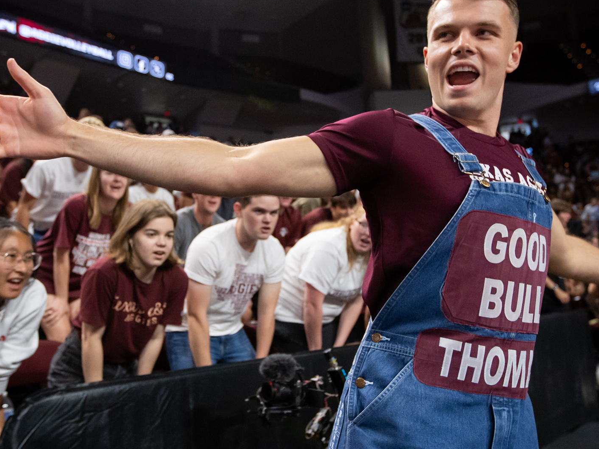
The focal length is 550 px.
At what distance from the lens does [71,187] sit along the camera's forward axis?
14.4 ft

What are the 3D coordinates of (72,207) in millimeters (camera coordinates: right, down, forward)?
(-1569, -114, 3828)

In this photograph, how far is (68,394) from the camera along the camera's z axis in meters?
2.18

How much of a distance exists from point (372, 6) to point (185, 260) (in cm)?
1940

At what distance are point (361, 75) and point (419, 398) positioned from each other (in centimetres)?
2110

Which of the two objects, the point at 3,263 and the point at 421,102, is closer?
the point at 3,263

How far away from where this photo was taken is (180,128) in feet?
59.7

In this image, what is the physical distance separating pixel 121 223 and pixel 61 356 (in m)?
0.83

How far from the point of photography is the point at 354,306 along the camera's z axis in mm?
4178

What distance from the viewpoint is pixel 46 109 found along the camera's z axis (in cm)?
103

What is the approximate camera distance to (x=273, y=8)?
21.4 m

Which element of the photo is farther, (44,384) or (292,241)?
(292,241)

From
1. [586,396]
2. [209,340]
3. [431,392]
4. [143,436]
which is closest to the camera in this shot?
[431,392]

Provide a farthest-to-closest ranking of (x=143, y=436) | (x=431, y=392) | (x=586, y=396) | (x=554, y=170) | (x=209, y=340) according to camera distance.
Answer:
(x=554, y=170)
(x=586, y=396)
(x=209, y=340)
(x=143, y=436)
(x=431, y=392)

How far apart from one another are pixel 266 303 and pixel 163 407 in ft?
4.59

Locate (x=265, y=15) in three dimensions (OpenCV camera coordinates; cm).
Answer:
(-132, -833, 2182)

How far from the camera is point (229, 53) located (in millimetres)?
21770

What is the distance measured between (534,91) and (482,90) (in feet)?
76.1

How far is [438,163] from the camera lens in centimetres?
118

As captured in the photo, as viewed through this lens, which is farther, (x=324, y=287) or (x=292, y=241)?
(x=292, y=241)

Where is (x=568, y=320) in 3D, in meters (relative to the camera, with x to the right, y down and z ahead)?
(2.56, 0.92, 5.10)

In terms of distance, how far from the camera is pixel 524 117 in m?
22.5

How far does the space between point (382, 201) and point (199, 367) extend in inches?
69.6
